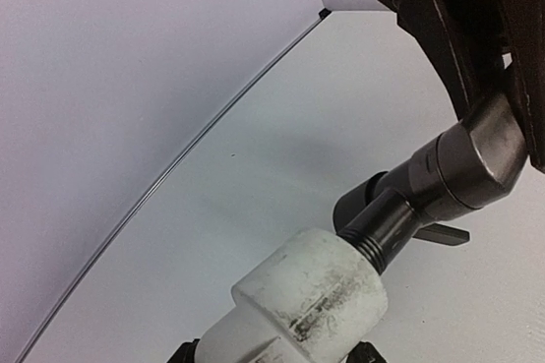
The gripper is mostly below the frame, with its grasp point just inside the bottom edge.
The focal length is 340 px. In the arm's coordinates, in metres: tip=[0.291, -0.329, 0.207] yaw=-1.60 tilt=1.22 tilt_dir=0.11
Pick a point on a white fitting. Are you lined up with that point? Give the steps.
White fitting: at (307, 305)
Going straight down, the gripper lands at: (282, 356)
Offset right in the picture ≈ 0.016 m
Offset up in the picture ≈ 0.005 m
Picture right, in the arm's axes = (cos(yaw), sin(yaw)) = (cos(-1.60), sin(-1.60)) = (-0.029, -1.000)
Picture up, in the arm's axes = (-sin(yaw), cos(yaw)) = (1.000, -0.029)
Move = offset right × picture right + offset up × picture up = 0.016 × (-0.029, -1.000) + 0.005 × (1.000, -0.029) = (0.005, -0.016) m
Target = tip + move = (0.291, -0.329) + (0.005, -0.016) = (0.296, -0.345) m
Length of the move = √(0.005² + (-0.016)²) = 0.017 m
Lined up (within 0.02 m)? 0.017 < 0.02, so yes
